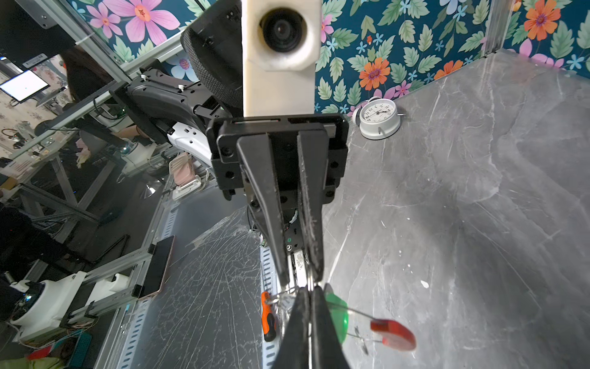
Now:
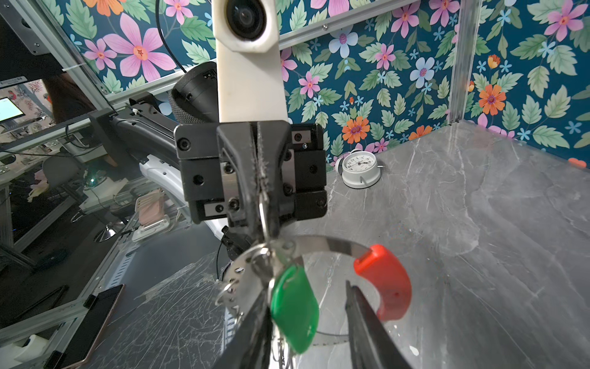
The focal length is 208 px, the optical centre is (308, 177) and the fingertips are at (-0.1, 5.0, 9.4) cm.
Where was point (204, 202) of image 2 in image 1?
[235, 188]
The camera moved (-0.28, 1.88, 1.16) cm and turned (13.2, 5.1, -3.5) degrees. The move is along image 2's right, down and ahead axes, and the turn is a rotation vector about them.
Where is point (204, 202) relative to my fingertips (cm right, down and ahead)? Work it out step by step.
In image 1: (235, 188)
Lens distortion: small, but non-square pixels can throw off triangulation
Estimated depth ≈ 15.1 cm
Right of the camera ≈ -7.7 cm
Down from the camera ≈ 1.7 cm
From the fingertips = (right, down, depth) - fingertips = (-7.7, 1.7, 15.1) - (-0.1, 5.0, 9.4) = (-7.6, -3.3, 5.7) cm
Is that point where the fingertips would close? no
